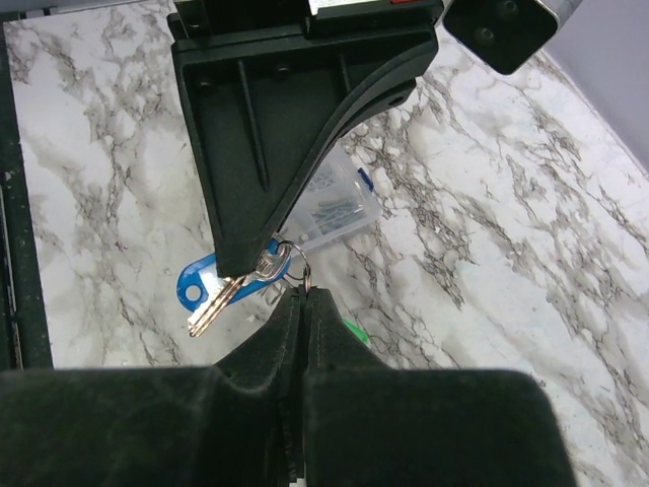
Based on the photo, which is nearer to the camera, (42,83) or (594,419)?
(594,419)

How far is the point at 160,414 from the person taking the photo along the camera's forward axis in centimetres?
3.1

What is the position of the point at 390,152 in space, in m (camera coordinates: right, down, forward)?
(0.077, -0.114, 0.482)

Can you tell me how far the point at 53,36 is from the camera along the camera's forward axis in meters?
0.507

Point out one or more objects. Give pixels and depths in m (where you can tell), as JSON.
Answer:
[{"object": "silver key", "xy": [212, 308], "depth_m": 0.157}, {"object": "blue tag", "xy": [193, 285], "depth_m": 0.159}, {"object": "small split ring", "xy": [294, 267]}]

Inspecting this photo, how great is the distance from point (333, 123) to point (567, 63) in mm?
597

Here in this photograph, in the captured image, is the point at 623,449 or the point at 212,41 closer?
the point at 212,41

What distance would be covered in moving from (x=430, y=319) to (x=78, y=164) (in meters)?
0.413

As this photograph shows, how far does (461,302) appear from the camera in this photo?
16.17 inches

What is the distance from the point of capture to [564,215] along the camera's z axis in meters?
0.470

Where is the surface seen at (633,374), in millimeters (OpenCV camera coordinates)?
(309, 130, 397)

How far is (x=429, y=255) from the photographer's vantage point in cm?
43.0

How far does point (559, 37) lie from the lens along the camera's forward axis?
58.0 centimetres

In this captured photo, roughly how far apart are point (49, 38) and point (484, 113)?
574mm

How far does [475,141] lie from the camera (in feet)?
1.650

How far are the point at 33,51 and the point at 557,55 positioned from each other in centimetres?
71.9

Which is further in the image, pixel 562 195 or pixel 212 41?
pixel 562 195

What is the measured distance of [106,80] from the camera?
1.592 feet
